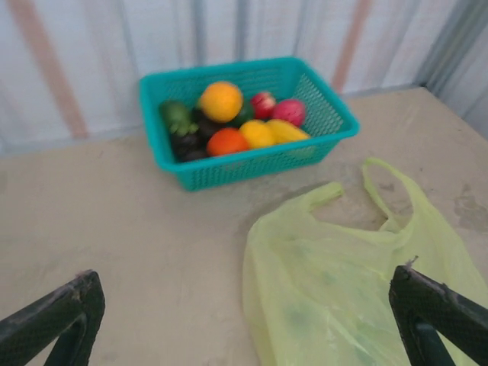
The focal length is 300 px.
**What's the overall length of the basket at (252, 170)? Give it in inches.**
About 14.1 in.

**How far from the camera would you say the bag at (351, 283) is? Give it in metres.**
Looks like 0.421 m.

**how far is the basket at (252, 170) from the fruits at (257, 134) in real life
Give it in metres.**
It comes to 0.070 m.

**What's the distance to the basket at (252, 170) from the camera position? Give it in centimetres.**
52.8 cm from the camera.

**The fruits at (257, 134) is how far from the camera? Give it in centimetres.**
Its depth is about 54.6 cm.

